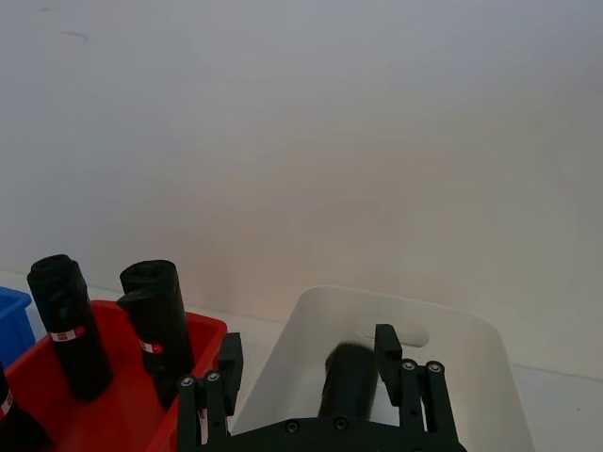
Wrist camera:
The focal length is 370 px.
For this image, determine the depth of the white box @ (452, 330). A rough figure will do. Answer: 0.37 m
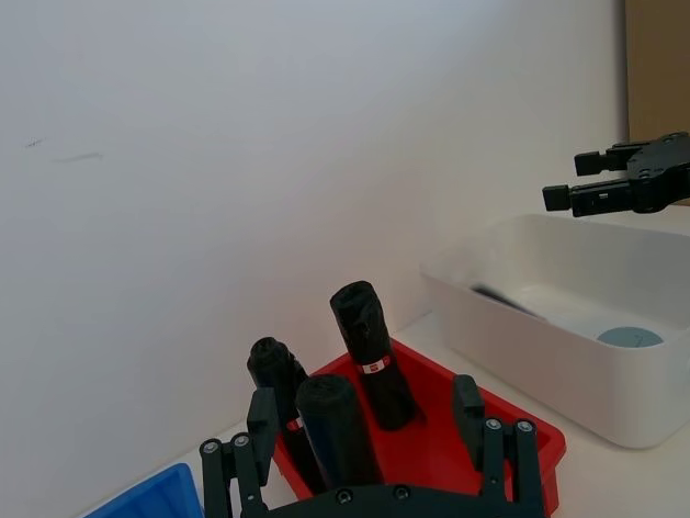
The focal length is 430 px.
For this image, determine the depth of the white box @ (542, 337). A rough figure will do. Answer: 0.37 m
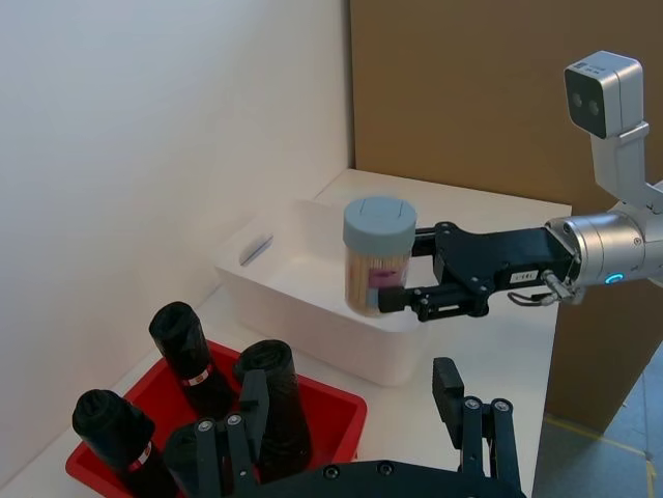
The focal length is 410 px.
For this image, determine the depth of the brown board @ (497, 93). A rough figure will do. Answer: 0.77 m
